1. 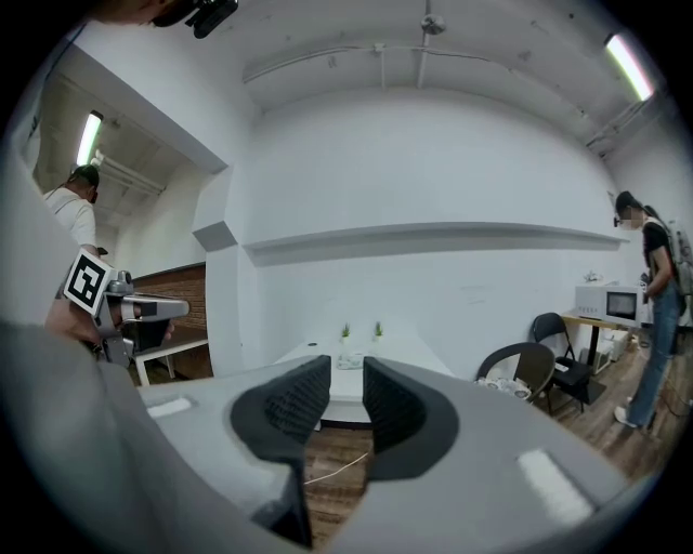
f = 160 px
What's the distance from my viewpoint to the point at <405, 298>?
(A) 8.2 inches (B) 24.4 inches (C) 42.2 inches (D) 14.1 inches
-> (C)
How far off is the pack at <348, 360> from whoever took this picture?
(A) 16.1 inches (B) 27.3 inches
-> (B)
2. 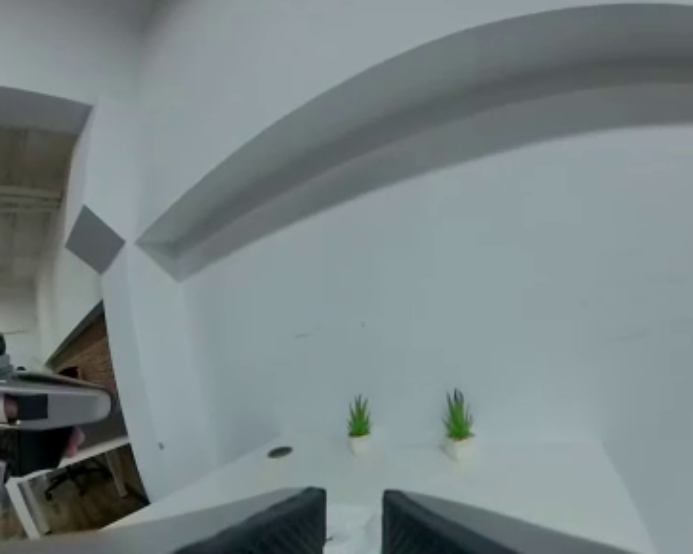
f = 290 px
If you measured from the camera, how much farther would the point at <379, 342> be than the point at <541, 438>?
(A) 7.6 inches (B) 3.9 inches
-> (A)
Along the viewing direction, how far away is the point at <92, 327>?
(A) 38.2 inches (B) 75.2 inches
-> (B)
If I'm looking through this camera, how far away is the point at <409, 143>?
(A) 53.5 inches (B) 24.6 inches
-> (B)
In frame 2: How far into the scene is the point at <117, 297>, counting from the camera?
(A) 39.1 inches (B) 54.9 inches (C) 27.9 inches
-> (A)
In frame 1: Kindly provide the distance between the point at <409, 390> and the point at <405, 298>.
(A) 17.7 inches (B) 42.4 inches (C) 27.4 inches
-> (B)
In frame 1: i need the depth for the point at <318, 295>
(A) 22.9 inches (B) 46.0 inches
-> (B)
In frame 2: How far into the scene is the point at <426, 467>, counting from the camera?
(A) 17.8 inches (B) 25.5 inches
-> (A)
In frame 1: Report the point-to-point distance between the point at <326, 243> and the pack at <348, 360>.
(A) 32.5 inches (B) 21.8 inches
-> (A)
